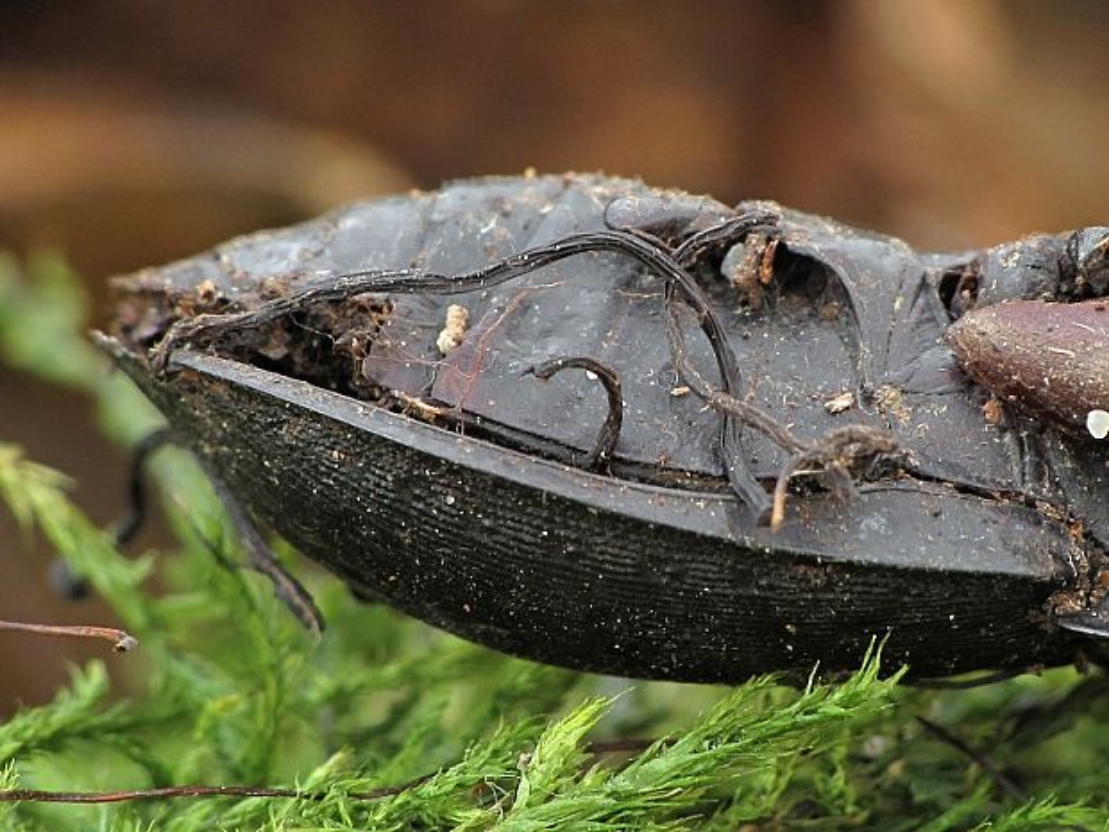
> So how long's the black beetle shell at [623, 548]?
0.6 in.
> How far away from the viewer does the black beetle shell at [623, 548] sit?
1.3 in.
